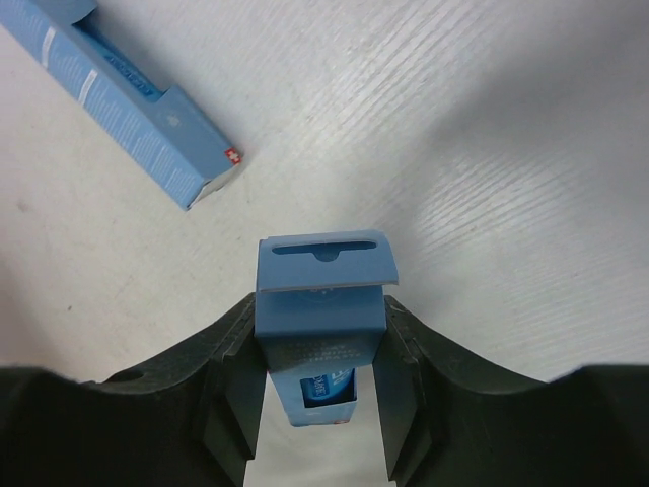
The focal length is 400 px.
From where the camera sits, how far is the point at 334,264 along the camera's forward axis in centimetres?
10.8

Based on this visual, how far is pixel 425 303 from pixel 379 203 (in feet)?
0.233

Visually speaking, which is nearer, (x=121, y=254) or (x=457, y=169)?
(x=457, y=169)

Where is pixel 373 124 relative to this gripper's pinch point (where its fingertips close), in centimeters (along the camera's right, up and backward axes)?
(2.9, 8.0, -5.7)

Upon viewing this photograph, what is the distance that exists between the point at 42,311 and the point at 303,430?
36.1cm

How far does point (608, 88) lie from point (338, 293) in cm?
14.4

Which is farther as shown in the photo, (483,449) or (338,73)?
(338,73)

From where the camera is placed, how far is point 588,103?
0.164 meters

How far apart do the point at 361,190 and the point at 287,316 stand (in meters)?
0.134

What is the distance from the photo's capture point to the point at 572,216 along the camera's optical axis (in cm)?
18.8

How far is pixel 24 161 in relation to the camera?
349mm

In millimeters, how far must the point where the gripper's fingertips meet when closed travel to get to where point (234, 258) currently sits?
162

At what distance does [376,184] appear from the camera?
0.728 ft

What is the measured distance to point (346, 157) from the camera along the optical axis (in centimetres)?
22.2

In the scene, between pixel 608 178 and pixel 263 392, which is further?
pixel 608 178

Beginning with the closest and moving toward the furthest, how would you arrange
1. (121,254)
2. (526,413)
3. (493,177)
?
(526,413), (493,177), (121,254)

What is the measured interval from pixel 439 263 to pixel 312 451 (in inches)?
10.35

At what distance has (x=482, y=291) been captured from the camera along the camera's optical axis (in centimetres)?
22.8

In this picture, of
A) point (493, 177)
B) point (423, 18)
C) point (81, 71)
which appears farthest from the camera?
point (81, 71)

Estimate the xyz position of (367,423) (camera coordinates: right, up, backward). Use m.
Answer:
(0.038, -0.151, -0.331)

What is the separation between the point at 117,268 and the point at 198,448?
35.2 cm

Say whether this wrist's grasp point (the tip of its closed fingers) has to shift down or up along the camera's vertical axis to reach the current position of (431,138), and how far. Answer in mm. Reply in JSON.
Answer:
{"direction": "up", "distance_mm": 70}

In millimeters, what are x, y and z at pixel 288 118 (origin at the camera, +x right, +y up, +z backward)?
(-19, 70, -224)

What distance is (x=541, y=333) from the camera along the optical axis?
225 millimetres

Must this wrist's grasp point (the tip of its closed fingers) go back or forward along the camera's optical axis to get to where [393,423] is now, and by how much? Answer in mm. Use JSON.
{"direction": "back", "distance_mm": 48}

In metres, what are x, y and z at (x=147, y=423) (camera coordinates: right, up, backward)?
(-0.022, -0.023, -0.050)

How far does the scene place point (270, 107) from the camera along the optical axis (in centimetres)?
22.6
